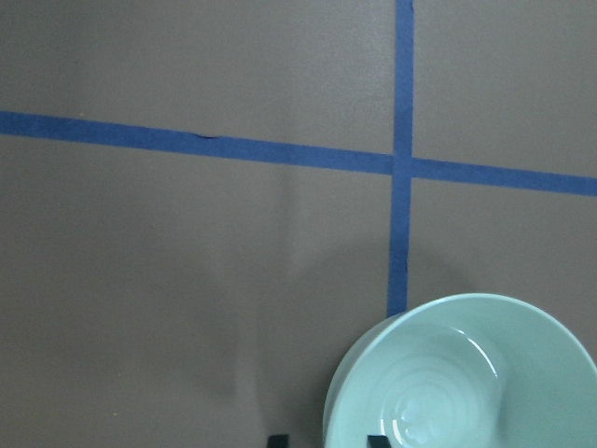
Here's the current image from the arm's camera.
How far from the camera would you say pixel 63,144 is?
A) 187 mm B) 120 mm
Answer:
A
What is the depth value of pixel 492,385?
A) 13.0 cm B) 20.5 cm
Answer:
B
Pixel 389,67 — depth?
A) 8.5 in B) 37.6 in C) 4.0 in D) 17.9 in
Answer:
A
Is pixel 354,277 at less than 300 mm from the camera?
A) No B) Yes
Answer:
B
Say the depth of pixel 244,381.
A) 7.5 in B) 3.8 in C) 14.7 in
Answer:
A
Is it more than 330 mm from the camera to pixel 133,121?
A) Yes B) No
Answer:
B
